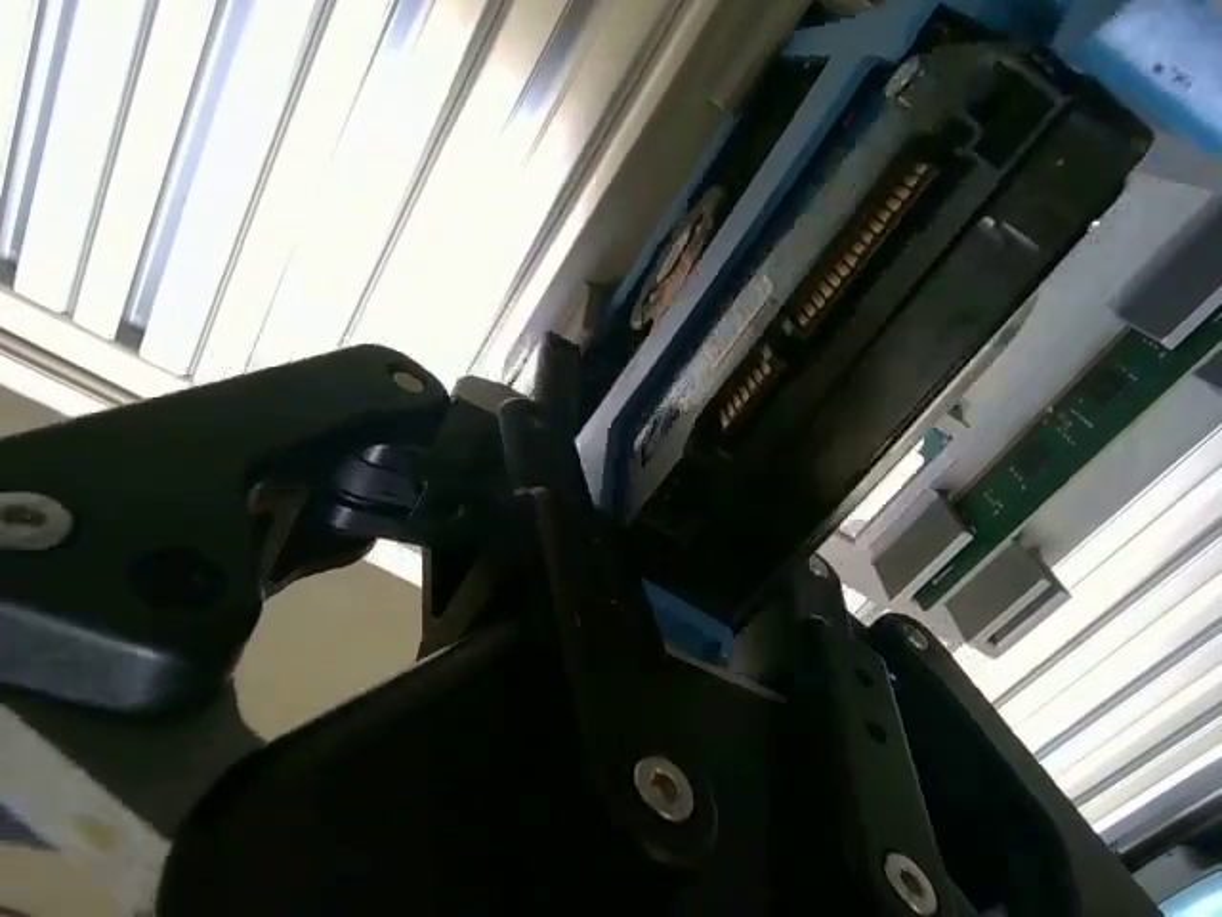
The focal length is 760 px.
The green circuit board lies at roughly 217 mm from the camera.
